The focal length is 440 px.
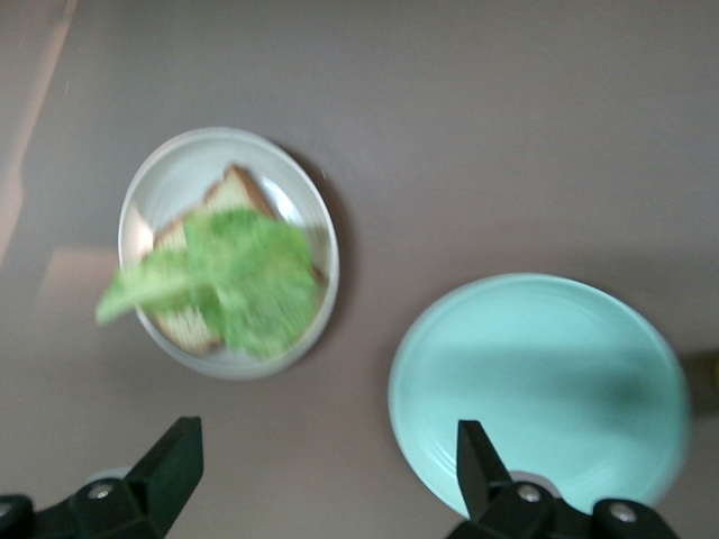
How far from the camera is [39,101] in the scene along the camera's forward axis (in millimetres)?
408

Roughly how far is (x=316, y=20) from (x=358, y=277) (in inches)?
7.99

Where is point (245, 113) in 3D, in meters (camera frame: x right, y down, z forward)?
(-0.097, -0.130, 0.358)

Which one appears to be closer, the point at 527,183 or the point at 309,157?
the point at 527,183

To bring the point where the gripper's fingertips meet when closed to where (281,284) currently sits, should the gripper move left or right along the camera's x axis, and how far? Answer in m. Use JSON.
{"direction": "left", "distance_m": 0.052}

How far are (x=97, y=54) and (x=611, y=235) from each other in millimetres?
454

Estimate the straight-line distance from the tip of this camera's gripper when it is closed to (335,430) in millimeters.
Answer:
231

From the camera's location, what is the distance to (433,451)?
0.346m

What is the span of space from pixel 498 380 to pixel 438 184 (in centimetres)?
15.6

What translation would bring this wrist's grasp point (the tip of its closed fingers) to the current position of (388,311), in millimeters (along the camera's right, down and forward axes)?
(32, -27, 188)

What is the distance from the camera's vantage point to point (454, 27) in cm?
31.0

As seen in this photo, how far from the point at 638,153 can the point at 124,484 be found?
336 mm

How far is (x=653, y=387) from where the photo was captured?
11.71 inches

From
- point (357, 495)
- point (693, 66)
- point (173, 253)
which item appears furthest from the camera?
point (357, 495)

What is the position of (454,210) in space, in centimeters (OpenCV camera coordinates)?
(6.9, -4.6, 32.8)

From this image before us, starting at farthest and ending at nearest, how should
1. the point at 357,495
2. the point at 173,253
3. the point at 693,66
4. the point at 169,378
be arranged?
the point at 169,378 > the point at 357,495 > the point at 173,253 > the point at 693,66

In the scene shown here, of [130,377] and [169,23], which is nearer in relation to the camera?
[169,23]

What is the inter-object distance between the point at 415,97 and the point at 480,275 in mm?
143

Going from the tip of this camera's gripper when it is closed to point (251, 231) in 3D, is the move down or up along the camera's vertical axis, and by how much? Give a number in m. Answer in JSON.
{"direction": "up", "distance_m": 0.090}

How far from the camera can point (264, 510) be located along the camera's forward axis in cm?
41.1

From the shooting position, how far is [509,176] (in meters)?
0.315

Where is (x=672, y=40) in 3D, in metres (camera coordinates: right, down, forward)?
(0.200, -0.149, 0.278)

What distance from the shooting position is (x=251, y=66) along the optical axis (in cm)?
35.2

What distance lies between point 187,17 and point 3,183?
0.847 feet

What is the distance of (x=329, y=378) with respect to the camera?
37.4 cm

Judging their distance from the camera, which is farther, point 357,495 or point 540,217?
point 357,495

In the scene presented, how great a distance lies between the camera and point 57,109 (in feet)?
1.326
